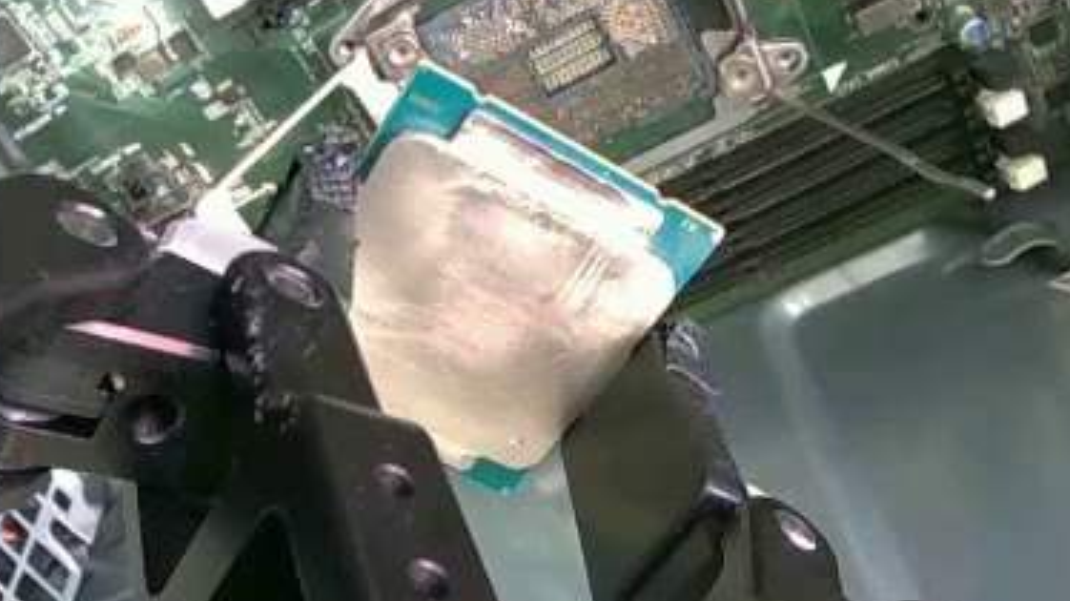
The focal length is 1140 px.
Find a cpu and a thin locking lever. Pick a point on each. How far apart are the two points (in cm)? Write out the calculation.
Cpu: at (502, 293), depth ≈ 14.3 cm
Thin locking lever: at (879, 147), depth ≈ 29.1 cm
Difference in the image plane ≈ 11.9 cm
Depth difference = 29.1 - 14.3 = 14.8 cm
Straight-line distance = √(difference in the image plane² + depth difference²) = √(11.9² + 14.8²) = 19.0 cm
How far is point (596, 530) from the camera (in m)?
0.137
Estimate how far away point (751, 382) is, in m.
0.302
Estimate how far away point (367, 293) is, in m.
0.144
